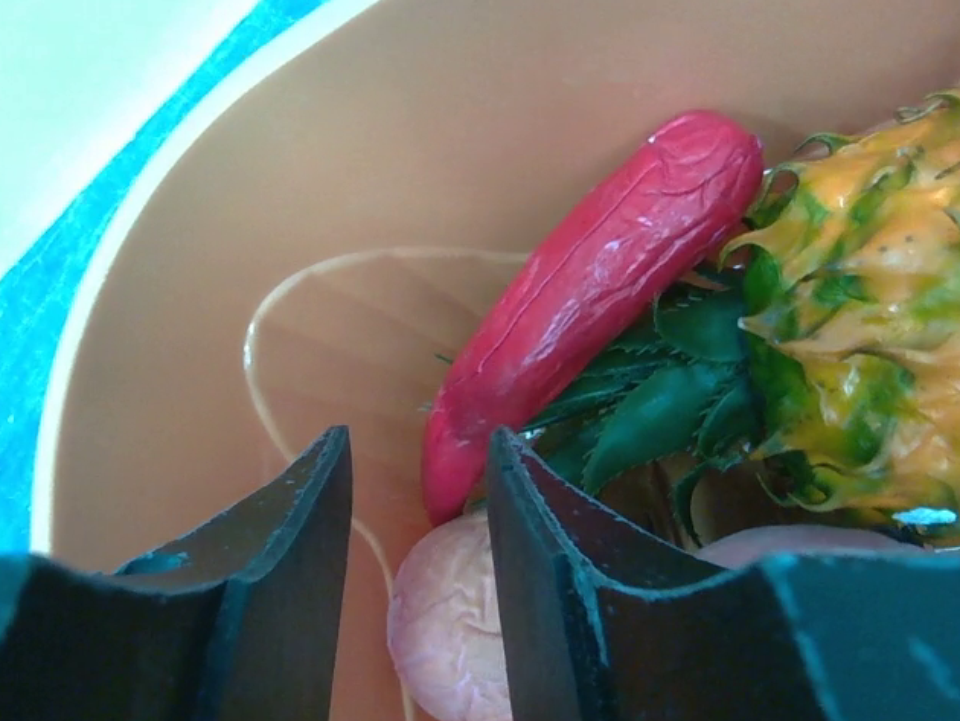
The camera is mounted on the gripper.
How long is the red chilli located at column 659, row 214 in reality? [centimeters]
About 11.3 centimeters, I think.
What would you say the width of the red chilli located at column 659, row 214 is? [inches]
Something like 1.1 inches.
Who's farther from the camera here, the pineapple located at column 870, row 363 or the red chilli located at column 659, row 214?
That would be the red chilli.
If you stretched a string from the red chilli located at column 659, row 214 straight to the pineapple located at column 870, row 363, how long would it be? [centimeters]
Around 5.0 centimeters.
